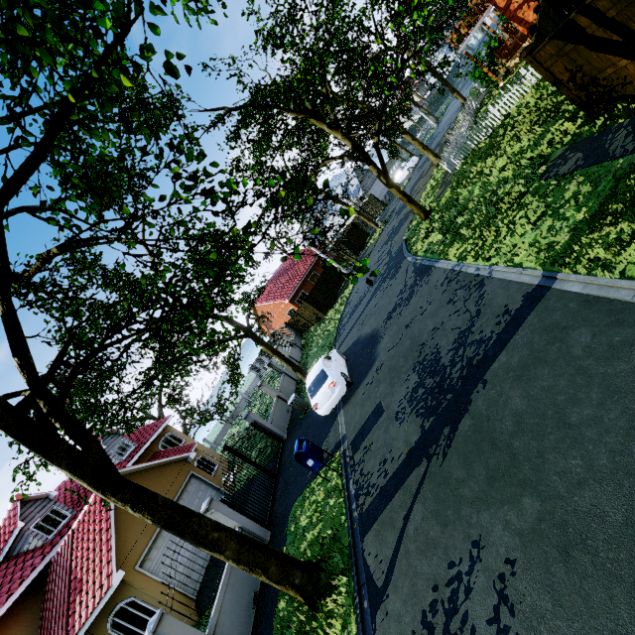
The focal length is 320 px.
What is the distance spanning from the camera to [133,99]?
36.1ft

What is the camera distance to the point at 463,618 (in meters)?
4.13

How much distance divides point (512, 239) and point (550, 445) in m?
6.11

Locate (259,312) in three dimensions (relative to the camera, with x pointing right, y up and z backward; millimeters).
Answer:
(-7290, 685, -39875)

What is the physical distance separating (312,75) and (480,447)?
14.9m

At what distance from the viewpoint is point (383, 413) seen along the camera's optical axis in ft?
30.4

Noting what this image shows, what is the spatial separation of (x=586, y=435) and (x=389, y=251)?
19.5 metres

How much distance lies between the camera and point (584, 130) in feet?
28.4

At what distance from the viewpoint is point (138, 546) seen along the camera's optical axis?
12.2 metres

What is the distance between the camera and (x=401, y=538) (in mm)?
5859

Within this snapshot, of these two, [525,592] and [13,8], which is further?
[13,8]

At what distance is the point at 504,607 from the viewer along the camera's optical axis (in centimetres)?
381

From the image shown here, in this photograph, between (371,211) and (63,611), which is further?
(371,211)

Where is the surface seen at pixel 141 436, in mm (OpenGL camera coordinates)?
(-13789, -9283, -24859)

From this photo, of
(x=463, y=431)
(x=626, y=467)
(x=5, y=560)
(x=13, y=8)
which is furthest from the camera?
(x=5, y=560)

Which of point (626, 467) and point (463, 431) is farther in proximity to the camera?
point (463, 431)

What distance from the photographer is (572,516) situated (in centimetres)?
375

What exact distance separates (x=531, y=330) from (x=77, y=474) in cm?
908

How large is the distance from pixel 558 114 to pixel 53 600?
26.2 m

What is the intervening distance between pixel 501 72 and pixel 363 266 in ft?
95.8

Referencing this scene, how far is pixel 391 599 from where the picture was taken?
527 cm

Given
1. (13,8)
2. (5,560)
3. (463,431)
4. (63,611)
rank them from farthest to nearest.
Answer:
(5,560) → (63,611) → (463,431) → (13,8)

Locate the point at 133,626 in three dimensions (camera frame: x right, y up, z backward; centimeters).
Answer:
(-676, -1135, -1166)
